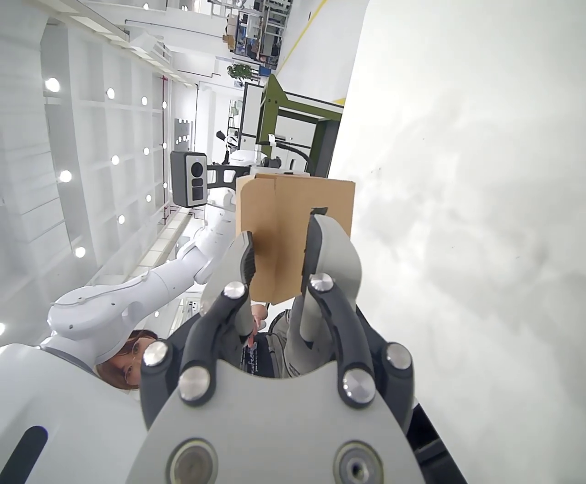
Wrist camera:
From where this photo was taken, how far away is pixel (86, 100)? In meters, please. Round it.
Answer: 3.80 m from the camera.
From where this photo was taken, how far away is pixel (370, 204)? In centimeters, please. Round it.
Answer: 42 cm.
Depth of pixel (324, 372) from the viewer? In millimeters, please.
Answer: It's roughly 62 mm from the lens.
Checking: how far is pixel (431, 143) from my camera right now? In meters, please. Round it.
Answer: I'd estimate 0.28 m.
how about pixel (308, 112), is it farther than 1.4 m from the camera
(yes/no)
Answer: no
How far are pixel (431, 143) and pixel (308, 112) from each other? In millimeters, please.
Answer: Approximately 621 mm.
